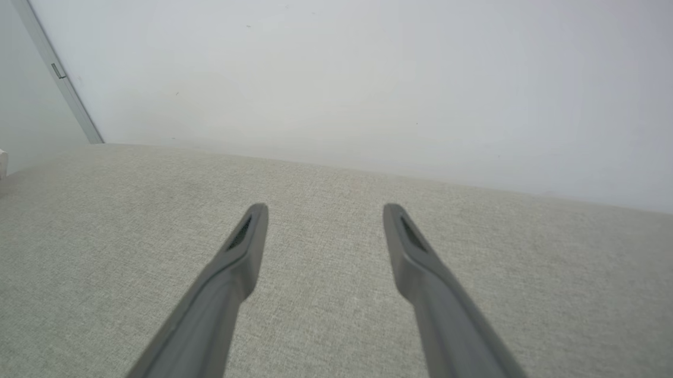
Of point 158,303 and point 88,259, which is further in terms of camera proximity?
point 88,259

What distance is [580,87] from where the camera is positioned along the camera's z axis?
384mm

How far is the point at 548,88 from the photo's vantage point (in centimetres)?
39.5

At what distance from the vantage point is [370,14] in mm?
412

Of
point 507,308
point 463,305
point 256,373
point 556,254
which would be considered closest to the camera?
point 463,305

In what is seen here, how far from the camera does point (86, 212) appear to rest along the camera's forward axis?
0.306 m

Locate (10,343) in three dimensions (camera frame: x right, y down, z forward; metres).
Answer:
(-0.235, 0.112, 0.181)

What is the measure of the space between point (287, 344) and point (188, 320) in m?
0.140

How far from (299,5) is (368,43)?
0.118 meters

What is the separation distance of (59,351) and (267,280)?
14.9cm

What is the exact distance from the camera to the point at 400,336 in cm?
18.4

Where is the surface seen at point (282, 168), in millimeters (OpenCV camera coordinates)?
(-74, -29, 396)

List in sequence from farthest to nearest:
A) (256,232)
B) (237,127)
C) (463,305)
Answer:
1. (237,127)
2. (256,232)
3. (463,305)

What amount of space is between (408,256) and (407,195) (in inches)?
9.80

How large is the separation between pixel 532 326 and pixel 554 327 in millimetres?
14

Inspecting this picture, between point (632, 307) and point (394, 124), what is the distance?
361 millimetres

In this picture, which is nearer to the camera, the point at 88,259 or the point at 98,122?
the point at 88,259

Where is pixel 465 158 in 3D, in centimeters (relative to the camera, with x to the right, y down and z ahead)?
(20.8, -4.9, 48.0)

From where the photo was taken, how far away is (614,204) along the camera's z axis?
0.446 metres

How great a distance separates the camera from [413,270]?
8.0 centimetres

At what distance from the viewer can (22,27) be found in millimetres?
568

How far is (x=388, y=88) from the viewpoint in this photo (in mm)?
458
